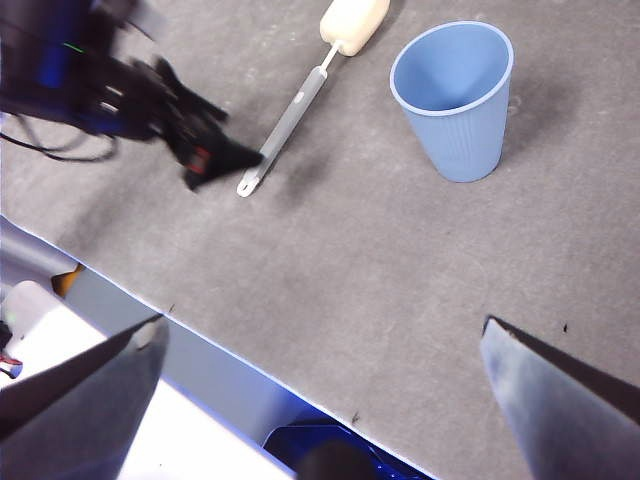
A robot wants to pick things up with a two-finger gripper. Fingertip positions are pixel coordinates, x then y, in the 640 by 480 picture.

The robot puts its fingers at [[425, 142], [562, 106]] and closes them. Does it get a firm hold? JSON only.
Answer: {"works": false, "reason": "finger_hits_object"}

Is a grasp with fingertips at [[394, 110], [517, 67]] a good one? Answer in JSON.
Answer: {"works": true}

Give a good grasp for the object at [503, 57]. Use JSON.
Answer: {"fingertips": [[395, 113], [520, 76]]}

